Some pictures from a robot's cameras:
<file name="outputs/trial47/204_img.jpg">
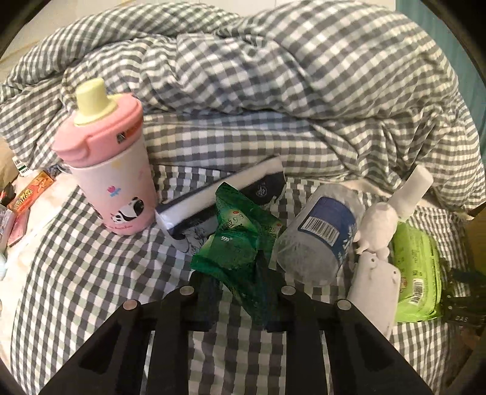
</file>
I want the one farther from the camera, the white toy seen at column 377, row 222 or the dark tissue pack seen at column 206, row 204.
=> The white toy.
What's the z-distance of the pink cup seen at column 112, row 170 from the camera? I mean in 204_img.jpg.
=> About 0.12 m.
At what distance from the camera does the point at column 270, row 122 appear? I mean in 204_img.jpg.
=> About 0.22 m.
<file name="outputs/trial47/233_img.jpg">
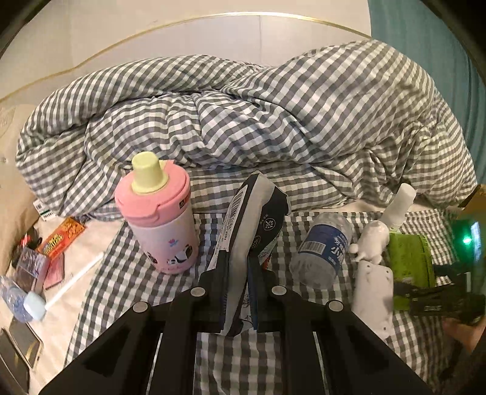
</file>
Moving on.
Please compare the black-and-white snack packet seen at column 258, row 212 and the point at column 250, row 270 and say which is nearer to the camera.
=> The point at column 250, row 270.
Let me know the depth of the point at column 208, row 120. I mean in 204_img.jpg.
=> About 0.22 m.
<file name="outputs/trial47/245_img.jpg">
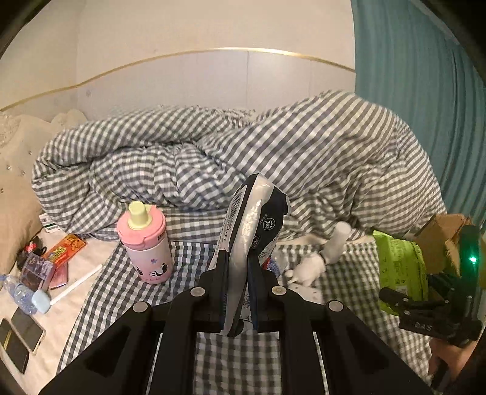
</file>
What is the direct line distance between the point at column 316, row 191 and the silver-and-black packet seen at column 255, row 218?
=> About 0.32 m.
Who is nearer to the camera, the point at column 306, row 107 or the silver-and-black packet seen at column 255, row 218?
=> The silver-and-black packet seen at column 255, row 218.
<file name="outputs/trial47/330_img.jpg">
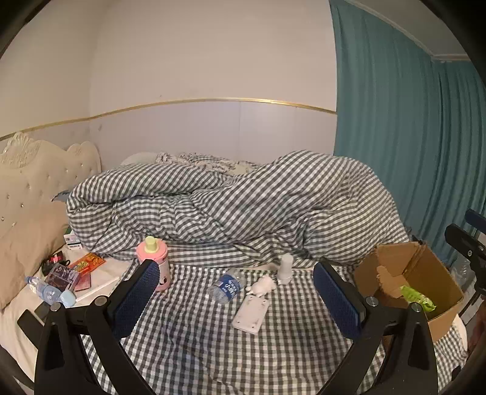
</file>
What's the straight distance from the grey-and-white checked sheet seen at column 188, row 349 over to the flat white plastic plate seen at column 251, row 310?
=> About 0.18 m.
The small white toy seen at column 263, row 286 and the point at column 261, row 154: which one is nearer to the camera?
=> The small white toy seen at column 263, row 286.
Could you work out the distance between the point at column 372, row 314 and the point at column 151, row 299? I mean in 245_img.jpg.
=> About 0.41 m.
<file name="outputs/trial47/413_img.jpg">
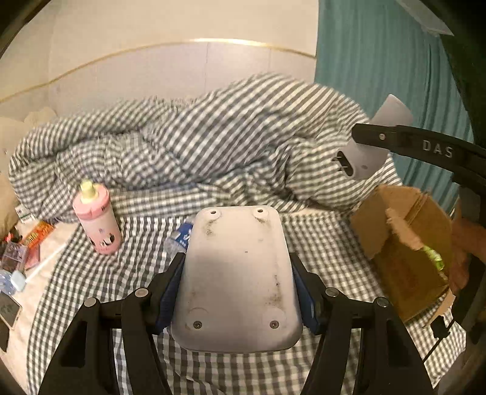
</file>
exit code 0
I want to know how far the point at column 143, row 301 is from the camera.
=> About 0.07 m.
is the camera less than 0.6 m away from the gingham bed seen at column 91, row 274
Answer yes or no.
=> Yes.
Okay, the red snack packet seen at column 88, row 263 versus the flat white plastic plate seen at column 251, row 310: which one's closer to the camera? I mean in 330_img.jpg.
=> The flat white plastic plate.
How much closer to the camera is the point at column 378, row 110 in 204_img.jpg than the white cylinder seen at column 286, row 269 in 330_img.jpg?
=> 0.31 m.
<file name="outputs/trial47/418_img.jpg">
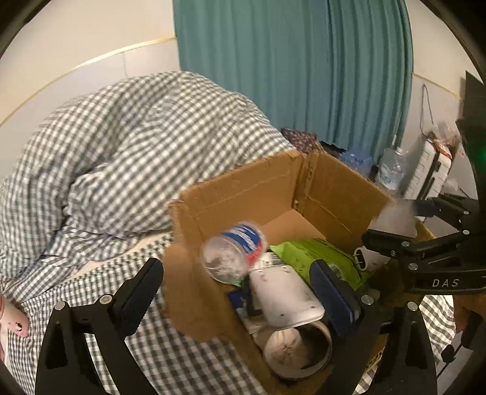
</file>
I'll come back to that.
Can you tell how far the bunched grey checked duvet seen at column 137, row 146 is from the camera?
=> About 0.30 m.
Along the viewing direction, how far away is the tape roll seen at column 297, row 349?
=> About 0.18 m.
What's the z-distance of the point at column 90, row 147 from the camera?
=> About 0.25 m.
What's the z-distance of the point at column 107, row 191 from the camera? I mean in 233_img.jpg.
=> About 0.28 m.
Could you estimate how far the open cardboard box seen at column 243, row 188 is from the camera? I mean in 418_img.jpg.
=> About 0.29 m.
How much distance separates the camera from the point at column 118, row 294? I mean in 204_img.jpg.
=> About 0.14 m.
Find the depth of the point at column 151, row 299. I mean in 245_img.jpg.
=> About 0.29 m.
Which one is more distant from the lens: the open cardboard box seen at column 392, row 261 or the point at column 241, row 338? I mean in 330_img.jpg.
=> The open cardboard box seen at column 392, row 261.
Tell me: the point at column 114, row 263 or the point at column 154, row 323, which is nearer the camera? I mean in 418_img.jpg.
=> The point at column 154, row 323.
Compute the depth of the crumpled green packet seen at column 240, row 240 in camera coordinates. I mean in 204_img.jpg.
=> About 0.11 m.
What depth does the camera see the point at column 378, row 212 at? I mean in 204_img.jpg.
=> About 0.17 m.
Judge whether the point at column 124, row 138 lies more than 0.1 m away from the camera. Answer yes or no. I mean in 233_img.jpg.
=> Yes.
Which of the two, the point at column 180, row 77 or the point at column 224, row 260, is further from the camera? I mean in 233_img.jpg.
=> The point at column 180, row 77.
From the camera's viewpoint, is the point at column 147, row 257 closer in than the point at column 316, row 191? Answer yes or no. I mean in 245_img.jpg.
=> Yes.
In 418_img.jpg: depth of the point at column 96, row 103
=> About 0.24 m.
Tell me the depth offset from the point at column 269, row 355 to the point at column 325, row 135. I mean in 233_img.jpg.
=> About 0.07 m.
